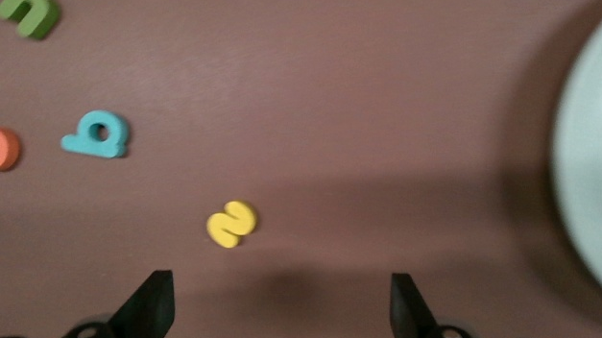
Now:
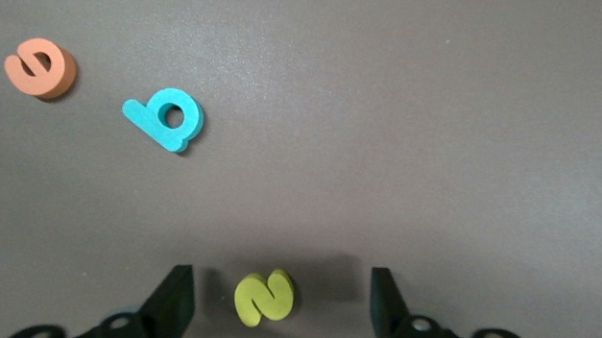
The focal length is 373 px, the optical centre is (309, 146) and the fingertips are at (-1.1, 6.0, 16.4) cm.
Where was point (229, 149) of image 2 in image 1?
[155, 134]
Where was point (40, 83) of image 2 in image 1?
out of view
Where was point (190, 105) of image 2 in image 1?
[110, 117]
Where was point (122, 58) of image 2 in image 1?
[44, 110]
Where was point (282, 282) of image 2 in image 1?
[239, 206]
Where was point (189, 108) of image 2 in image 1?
[110, 119]
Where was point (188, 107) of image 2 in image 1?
[109, 119]
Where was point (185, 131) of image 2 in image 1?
[115, 137]
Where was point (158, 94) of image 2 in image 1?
[82, 121]
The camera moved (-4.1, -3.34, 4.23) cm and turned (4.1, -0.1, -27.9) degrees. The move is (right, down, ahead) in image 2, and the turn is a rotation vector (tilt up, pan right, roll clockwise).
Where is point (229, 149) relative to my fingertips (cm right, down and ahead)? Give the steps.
In image 1: (155, 134)
Lens distortion: small
Corrected for the turn = (155, 134) rotated by (-4.1, 0.1, 27.9) degrees = (174, 90)
Shift in y = 90 - 149 = -59 px
Pixels from centre = 90 - 146 = -56 px
Depth = (focal length · move down - pixels from centre · move ahead) / shift = (373 · (-3.34) - (-56) · 4.23) / (-59) = (-1245.82 - (-236.88)) / (-59) = -1008.94 / (-59) = 17.1 cm
Right of the camera = (x - centre x) · depth / focal length = (229 - 309) · 17.1 / 373 = -3.7 cm
Down from the camera = (y - centre y) · depth / focal length = (149 - 146) · 17.1 / 373 = 0.1 cm
From the fingertips = (right, down, depth) - fingertips = (-3.7, 0.1, 17.1) - (-1.1, 6.0, 16.4) = (-2.6, -5.9, 0.7) cm
Between the fingers? no
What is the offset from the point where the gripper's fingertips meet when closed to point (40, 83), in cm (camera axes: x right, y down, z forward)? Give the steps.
In image 1: out of view, so can't triangulate
Estimated depth ≈ 16.3 cm
Right of the camera ≈ -11.9 cm
Down from the camera ≈ -2.8 cm
From the fingertips = (right, down, depth) - fingertips = (-11.9, -2.8, 16.3) - (-1.1, 6.0, 16.4) = (-10.8, -8.8, -0.1) cm
Between the fingers? no
